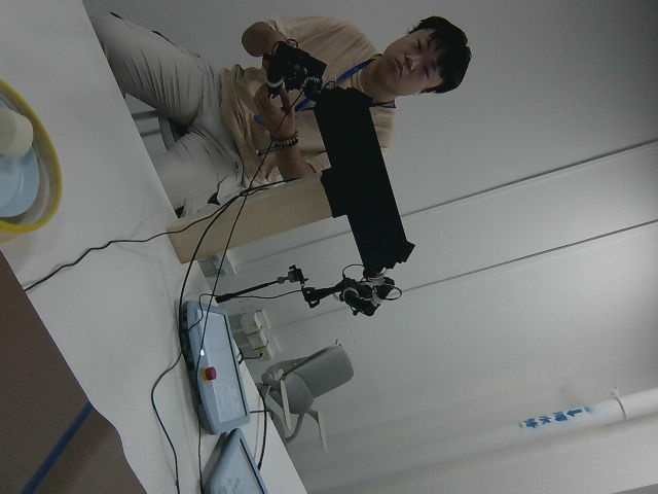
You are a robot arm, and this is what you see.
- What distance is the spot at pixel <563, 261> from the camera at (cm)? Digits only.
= 255.6
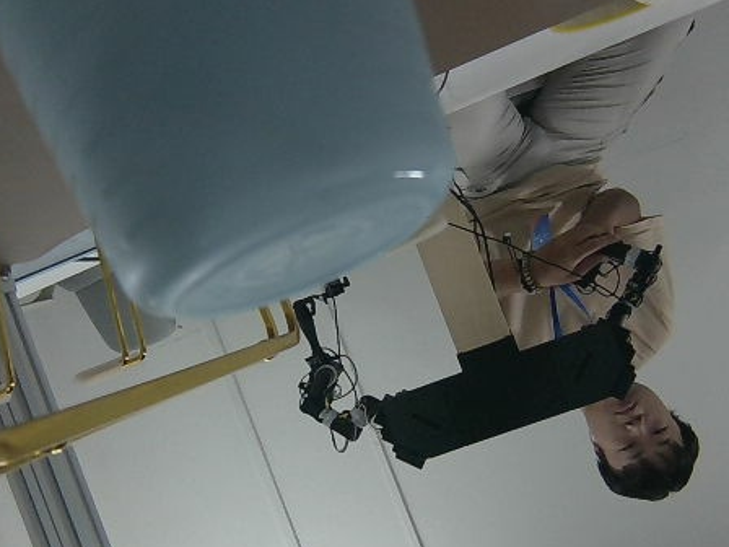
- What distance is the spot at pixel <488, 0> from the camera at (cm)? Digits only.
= 52.6
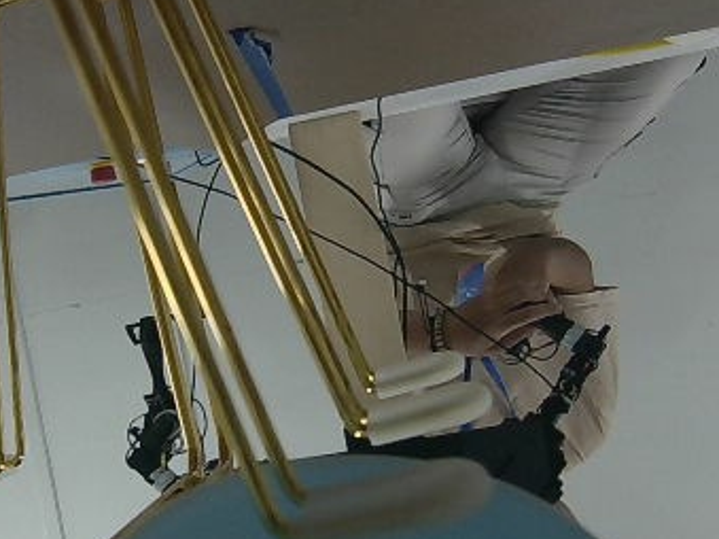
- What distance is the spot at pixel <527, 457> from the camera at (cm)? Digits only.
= 126.3
